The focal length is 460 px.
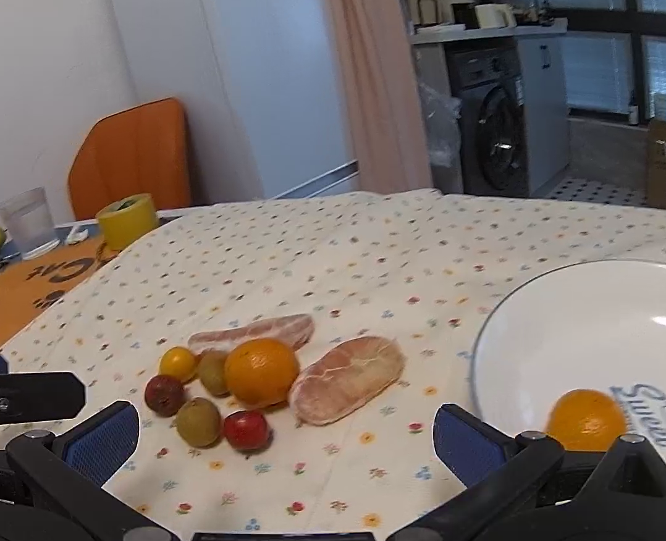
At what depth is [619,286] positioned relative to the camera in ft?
0.84

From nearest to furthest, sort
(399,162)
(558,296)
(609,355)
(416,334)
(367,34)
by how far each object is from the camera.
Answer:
(609,355)
(558,296)
(416,334)
(367,34)
(399,162)

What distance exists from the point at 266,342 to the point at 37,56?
133.8 cm

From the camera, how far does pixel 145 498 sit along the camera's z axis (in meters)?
0.21

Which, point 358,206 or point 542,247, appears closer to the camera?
point 542,247

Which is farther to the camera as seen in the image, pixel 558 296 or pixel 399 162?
pixel 399 162

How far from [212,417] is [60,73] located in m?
1.34

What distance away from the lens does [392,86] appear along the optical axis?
1224mm

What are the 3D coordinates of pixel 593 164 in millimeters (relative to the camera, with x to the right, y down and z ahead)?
(1574, -645, 2405)

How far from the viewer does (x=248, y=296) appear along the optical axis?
1.232ft

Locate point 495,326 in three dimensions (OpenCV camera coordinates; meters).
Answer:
(0.088, 0.029, 0.237)

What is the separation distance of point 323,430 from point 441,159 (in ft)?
4.68

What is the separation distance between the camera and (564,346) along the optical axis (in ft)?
0.80

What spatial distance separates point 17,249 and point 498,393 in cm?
82.6

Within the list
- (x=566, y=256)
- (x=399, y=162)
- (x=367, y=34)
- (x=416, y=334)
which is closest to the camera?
(x=416, y=334)

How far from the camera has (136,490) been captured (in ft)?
0.70

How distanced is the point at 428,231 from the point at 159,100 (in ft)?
3.54

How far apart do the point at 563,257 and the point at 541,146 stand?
210.3cm

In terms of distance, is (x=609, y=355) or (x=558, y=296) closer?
(x=609, y=355)

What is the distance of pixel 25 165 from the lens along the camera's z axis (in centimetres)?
111.2

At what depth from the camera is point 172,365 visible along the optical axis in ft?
0.95

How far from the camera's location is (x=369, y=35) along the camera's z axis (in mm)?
1149

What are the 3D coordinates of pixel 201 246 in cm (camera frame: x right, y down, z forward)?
(-14.8, -2.8, 50.6)
